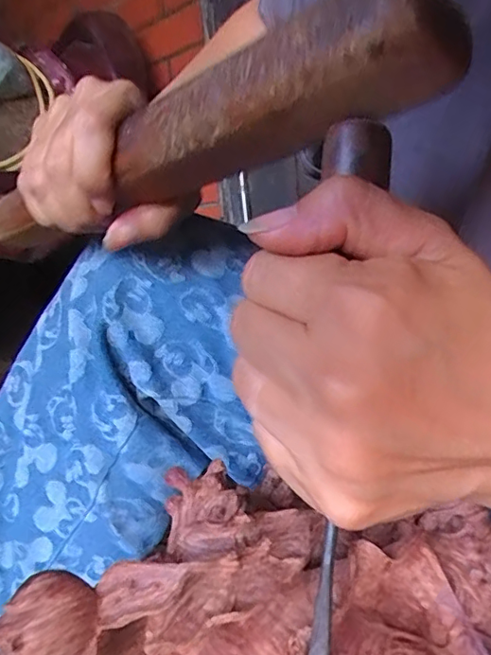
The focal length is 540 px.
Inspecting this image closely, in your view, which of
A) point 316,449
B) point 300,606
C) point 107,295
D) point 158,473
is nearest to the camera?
point 316,449

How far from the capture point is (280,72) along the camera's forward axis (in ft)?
0.545

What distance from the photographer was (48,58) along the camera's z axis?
0.969 m

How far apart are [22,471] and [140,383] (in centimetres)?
12.6

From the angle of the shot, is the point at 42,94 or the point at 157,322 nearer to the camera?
the point at 157,322

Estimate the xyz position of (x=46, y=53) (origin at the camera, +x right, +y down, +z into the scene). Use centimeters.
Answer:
(-35.9, -49.5, 97.2)

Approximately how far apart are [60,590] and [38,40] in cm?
103.5

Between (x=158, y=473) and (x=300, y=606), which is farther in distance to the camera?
(x=158, y=473)

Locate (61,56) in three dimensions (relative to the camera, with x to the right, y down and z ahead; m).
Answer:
(-0.302, -0.445, 0.884)

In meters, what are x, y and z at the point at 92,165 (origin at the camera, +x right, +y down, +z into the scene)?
(-0.066, -0.069, 0.230)

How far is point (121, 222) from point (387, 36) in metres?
0.155

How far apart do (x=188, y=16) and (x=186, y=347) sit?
34.77 inches

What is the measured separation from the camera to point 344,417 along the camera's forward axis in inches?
5.15

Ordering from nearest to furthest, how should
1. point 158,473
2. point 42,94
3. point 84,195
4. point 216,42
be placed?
point 84,195, point 158,473, point 216,42, point 42,94

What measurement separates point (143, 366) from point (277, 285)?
0.623 feet

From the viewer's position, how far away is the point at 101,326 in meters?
0.322

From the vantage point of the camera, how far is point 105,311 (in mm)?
321

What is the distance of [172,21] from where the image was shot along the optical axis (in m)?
0.968

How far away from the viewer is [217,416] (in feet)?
1.163

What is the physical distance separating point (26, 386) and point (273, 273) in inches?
11.80

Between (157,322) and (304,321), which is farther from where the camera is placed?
(157,322)

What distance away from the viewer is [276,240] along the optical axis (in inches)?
5.90

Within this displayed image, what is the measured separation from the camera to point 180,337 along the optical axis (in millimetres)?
331
